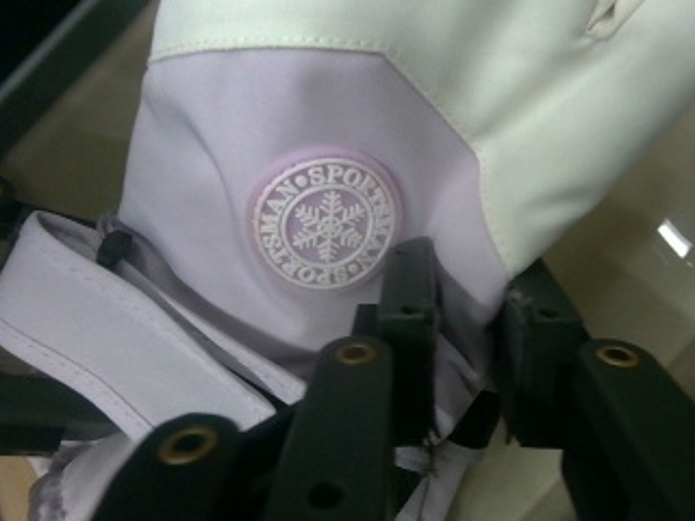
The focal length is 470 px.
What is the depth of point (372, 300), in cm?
9.2
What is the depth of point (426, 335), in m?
0.074
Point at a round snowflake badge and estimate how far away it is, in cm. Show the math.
Pixel: (324, 209)
Opposite edges: (253, 222), (396, 222)
Size in the image = 396 - 253 = 143 px
Actual size ≈ 2.6 cm
Depth = focal length × actual size / size in the image = 470 × 2.6 / 143 = 8.5 cm
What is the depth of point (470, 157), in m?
0.088
